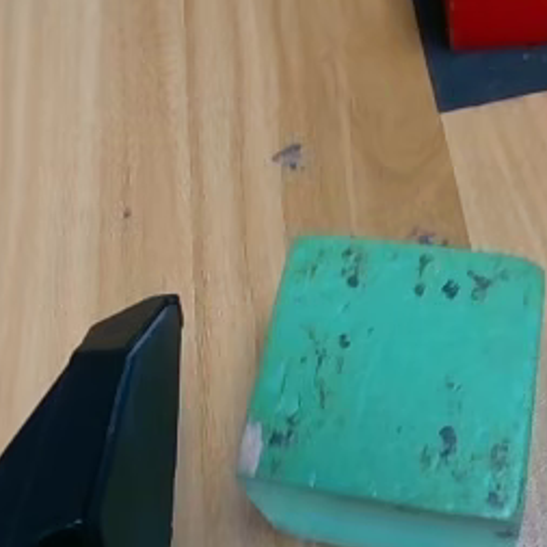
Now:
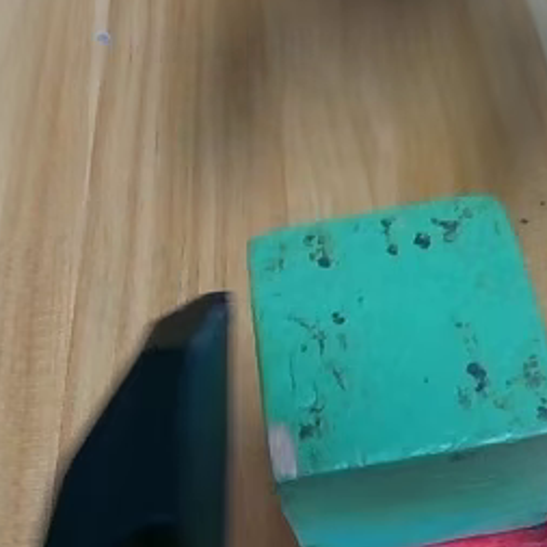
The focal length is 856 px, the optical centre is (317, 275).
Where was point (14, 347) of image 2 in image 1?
out of view
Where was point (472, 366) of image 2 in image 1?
moved
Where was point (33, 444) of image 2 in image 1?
out of view
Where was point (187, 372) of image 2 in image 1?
on the gripper
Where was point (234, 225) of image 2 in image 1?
out of view
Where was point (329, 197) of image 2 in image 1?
out of view
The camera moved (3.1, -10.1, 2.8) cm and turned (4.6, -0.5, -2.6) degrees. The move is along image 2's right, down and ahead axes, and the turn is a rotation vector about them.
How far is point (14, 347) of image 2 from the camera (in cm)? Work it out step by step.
In image 1: out of view, so can't triangulate
Estimated depth ≈ 22.0 cm
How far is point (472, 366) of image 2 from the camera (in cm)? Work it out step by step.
In image 1: it moved, so can't triangulate
Estimated depth ≈ 11.7 cm
